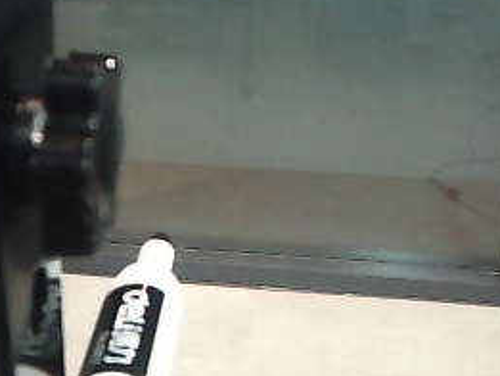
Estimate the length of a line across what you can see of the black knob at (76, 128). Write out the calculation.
True size ~ 2.1 cm
Edge pixels: (63, 253), (85, 54)
Apparent size = sqrt((85 - 63)**2 + (253 - 54)**2) = 200 px
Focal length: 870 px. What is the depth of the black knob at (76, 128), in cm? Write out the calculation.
Depth = focal length * true size / apparent size = 870 * 2.1 / 200 = 9.1 cm
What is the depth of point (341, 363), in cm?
170.2
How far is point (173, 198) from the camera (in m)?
1.837
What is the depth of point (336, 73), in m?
1.702
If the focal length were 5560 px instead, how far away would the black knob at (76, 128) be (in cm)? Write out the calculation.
Depth = focal length * true size / apparent size = 5560 * 2.1 / 200 = 58.4 cm
